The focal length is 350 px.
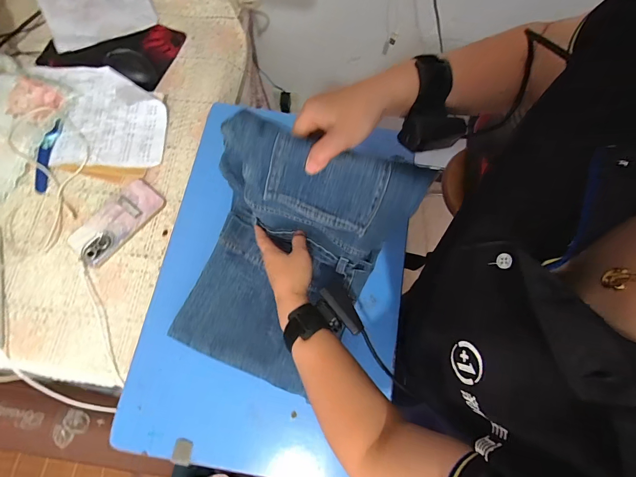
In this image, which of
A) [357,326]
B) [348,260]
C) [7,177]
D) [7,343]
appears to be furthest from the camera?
[7,177]

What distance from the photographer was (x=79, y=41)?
746mm

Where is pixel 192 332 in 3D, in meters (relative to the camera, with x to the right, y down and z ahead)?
(-0.187, 0.140, 0.521)

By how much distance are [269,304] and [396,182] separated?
28.9 cm

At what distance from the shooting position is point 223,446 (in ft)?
1.664

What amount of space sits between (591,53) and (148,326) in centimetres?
64.6

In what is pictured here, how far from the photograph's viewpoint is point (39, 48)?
0.739 metres

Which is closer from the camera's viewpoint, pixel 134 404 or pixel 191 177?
pixel 134 404

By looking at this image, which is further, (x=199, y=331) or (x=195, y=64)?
(x=195, y=64)

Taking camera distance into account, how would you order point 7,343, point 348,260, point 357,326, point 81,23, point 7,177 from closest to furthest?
1. point 357,326
2. point 348,260
3. point 7,343
4. point 7,177
5. point 81,23

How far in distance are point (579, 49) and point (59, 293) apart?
743 millimetres

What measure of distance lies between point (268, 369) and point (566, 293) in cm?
41.9

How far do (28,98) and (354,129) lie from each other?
27.75 inches

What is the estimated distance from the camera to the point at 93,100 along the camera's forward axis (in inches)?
27.24

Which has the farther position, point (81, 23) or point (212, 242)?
point (81, 23)

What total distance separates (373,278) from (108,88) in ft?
2.046

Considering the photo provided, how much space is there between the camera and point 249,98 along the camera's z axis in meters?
0.921

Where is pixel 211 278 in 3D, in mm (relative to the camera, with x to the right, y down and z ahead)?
(-165, 62, 544)

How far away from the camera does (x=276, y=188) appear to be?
416mm

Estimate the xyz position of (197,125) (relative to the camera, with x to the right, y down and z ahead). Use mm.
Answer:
(-238, -224, 694)

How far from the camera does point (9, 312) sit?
1.881 ft

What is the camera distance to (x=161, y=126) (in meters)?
0.664

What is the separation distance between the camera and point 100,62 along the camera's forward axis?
2.329 feet
